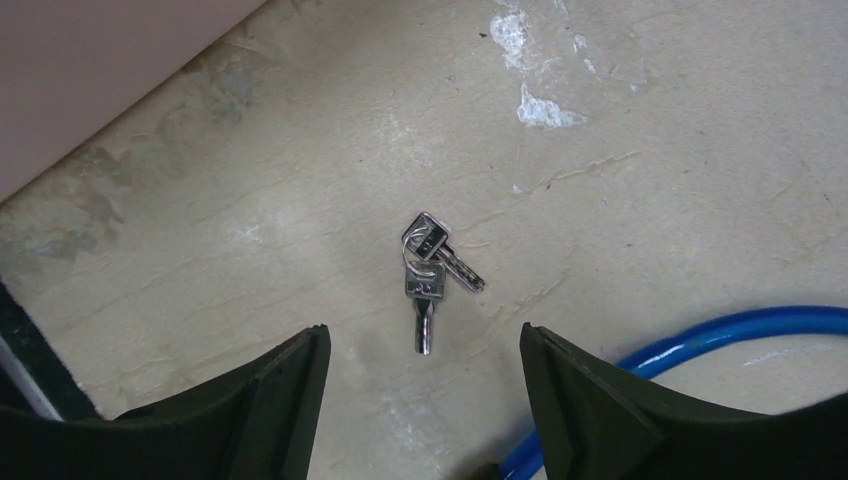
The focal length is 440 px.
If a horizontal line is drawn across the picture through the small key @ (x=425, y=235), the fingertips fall below it.
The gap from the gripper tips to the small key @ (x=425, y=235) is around 50 mm.
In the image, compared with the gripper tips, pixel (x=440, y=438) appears lower.
